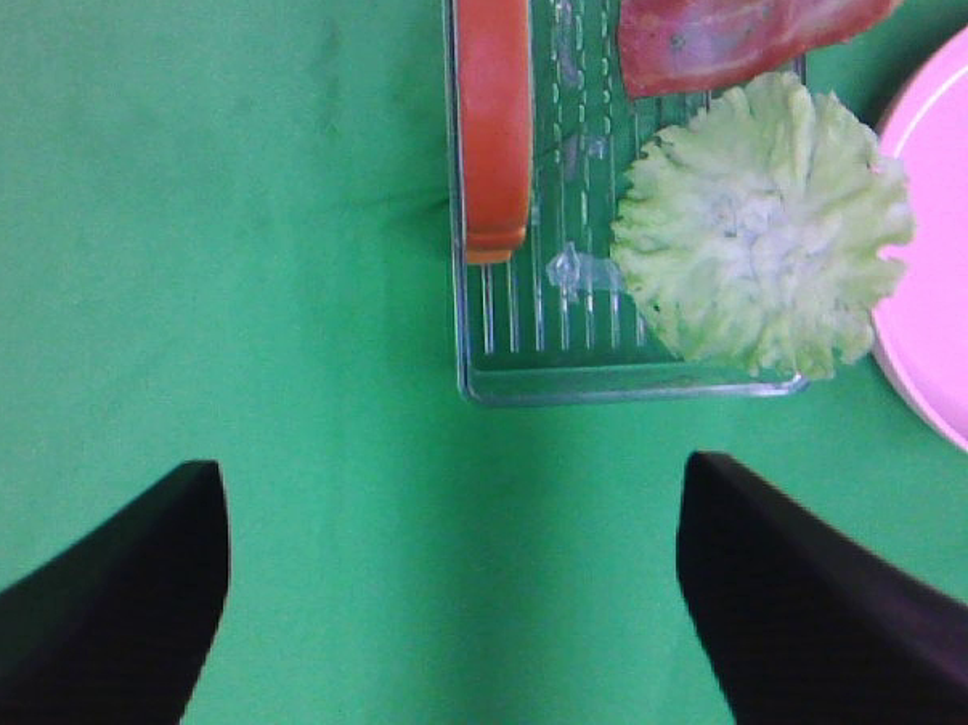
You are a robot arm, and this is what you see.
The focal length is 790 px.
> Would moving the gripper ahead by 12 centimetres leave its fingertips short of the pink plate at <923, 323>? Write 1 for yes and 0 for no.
1
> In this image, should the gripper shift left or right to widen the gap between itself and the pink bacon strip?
Left.
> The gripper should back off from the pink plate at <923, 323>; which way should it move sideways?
Left.
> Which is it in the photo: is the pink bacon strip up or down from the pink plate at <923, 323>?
Up.
